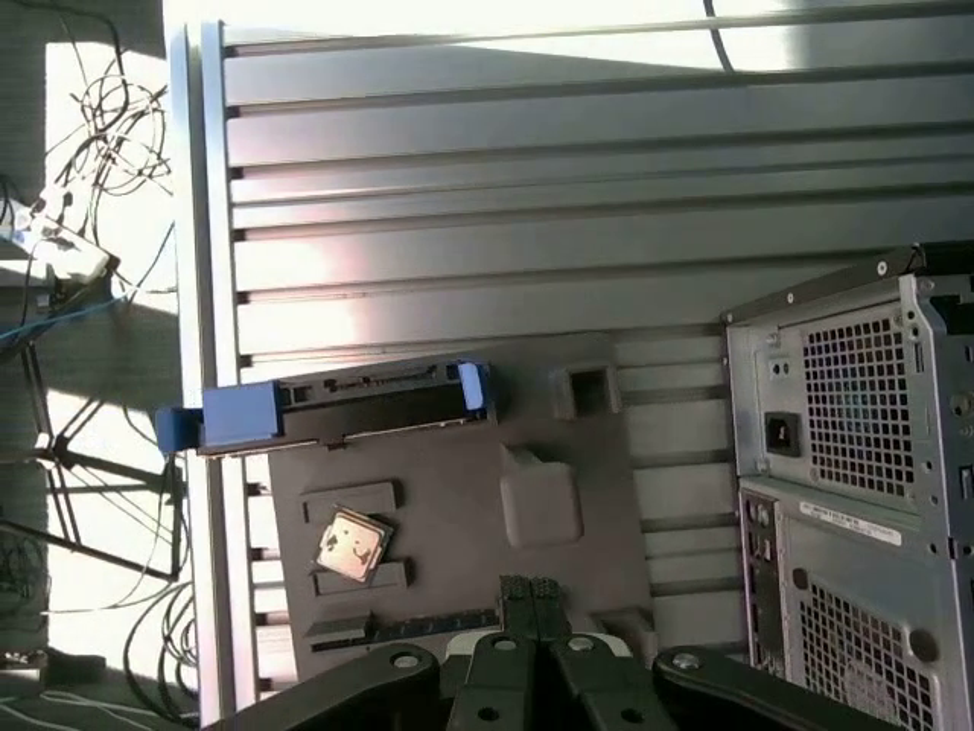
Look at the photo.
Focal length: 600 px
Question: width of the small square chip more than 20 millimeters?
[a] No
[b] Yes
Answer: b

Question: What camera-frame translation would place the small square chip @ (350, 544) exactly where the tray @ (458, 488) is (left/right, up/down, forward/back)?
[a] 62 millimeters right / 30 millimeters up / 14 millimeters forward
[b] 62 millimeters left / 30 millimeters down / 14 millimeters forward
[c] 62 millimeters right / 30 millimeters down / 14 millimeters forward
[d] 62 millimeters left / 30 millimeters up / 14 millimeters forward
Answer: a

